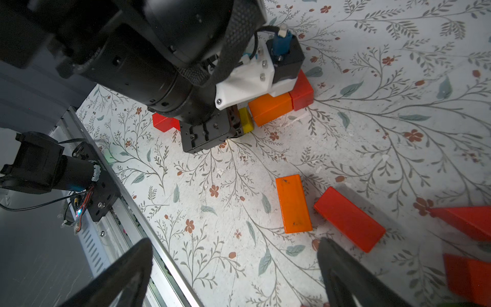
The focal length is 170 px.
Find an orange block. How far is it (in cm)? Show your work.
Location: (297, 223)
Edges: (280, 207), (306, 202)
Span in the image = √((306 − 280)² + (207 − 202)²) = 26 px
Physical span ≈ 2.9 cm
Depth = focal length × physical span / span in the image = 170 × 2.9 / 26 = 19.0 cm
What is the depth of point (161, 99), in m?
0.16
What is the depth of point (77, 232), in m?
0.34
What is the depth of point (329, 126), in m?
0.24
